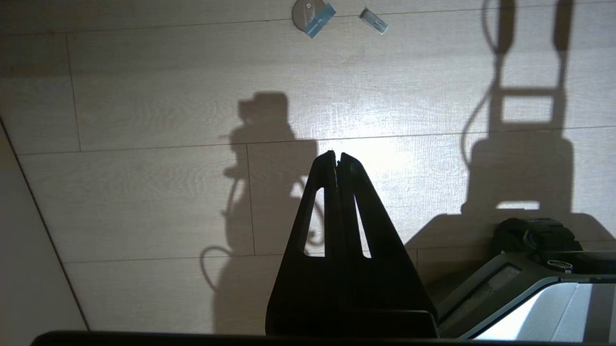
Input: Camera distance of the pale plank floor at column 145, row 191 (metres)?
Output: 0.549 metres.
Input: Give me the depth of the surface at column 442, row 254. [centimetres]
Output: 55.6 centimetres.
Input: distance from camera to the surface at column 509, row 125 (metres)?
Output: 0.526 metres.
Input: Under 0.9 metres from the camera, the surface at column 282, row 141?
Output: Yep.
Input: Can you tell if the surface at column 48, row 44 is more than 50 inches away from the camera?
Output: Nope.
